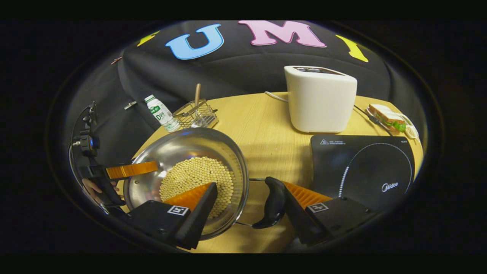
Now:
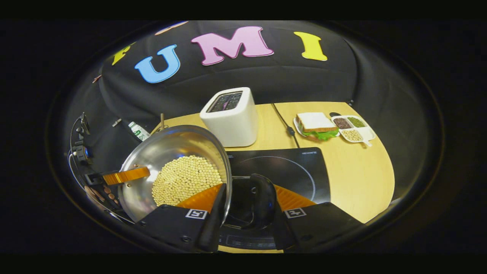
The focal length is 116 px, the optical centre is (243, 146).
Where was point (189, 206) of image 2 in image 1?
on the gripper
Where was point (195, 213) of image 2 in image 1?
on the gripper
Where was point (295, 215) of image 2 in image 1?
on the gripper
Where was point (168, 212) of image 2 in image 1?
on the gripper
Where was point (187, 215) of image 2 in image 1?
on the gripper
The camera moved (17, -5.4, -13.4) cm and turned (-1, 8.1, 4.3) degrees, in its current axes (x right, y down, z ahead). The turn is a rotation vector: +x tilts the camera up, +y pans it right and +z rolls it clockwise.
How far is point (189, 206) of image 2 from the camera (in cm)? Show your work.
Match in image 1: it moves with the camera, so can't triangulate
Estimated depth ≈ 7.8 cm
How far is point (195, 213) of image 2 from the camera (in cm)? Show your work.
Match in image 1: it moves with the camera, so can't triangulate
Estimated depth ≈ 6.4 cm
